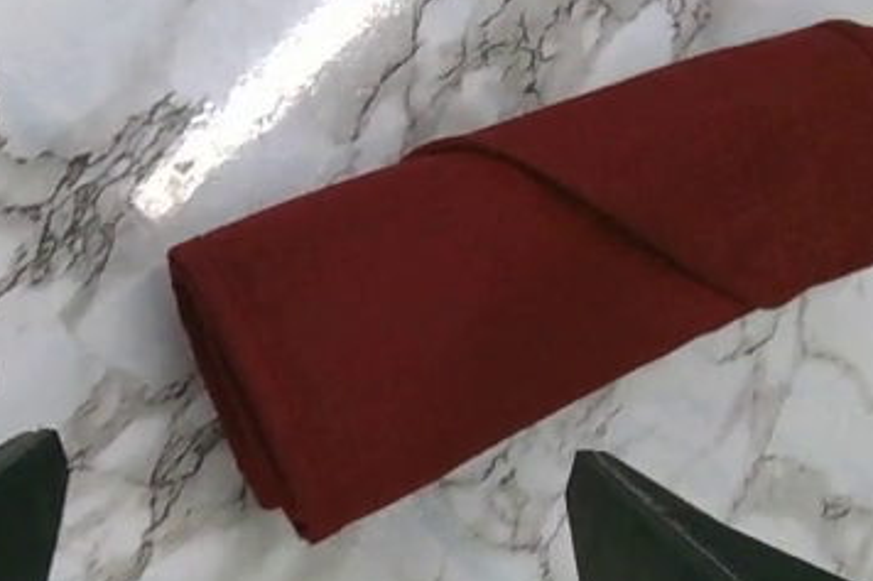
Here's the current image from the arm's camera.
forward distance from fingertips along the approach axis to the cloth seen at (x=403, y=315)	9.9 cm
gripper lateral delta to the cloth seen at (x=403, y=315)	Right by 2.2 cm
